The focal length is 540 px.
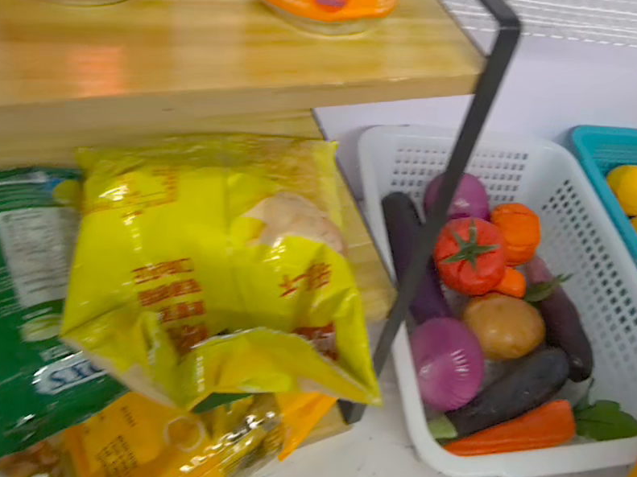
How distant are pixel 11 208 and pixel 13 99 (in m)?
0.162

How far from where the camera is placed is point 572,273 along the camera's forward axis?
0.564 meters

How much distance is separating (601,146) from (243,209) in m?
0.550

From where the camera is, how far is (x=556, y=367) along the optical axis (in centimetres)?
48.8

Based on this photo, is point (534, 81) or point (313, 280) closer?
point (313, 280)

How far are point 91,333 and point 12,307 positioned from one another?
0.155 feet

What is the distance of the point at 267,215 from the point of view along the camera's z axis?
292 mm

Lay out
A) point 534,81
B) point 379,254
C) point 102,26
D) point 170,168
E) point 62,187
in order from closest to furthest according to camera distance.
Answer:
point 102,26
point 170,168
point 62,187
point 379,254
point 534,81

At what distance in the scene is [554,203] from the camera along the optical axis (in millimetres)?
607

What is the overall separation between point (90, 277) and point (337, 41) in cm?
16.4

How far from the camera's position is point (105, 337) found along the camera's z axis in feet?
0.892

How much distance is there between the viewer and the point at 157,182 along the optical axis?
0.303 metres

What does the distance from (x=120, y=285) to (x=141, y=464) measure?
15.8cm

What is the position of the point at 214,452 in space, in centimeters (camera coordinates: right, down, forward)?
(-6.5, 13.4, 39.2)

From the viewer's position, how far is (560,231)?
0.591m

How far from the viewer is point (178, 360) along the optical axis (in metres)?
0.281

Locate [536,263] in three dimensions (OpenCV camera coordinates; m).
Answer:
(0.251, 0.026, 0.589)

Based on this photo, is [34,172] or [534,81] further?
[534,81]

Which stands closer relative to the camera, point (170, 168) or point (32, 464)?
point (170, 168)

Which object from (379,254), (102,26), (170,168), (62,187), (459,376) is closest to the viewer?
(102,26)

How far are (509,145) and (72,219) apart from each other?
461 mm

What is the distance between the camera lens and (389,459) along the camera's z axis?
1.562ft

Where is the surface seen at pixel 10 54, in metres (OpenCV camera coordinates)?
(-0.096, -0.056, 0.193)
